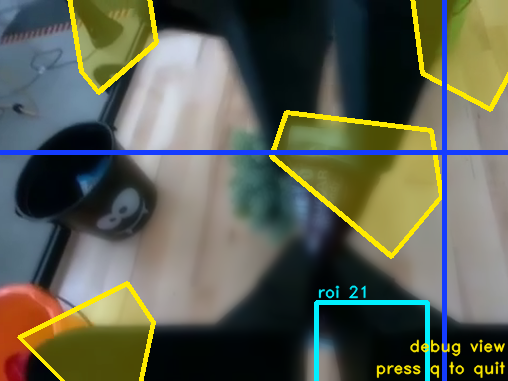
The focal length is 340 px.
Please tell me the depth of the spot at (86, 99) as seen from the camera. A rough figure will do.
230 cm.
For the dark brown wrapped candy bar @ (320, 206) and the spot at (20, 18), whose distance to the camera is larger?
The spot at (20, 18).
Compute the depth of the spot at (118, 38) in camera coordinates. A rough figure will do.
256 cm.
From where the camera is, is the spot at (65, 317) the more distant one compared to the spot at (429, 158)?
No.
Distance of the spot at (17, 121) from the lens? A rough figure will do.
246 cm.
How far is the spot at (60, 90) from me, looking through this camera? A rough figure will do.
247 cm.
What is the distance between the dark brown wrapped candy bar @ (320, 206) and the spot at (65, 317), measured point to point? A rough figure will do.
31 cm.
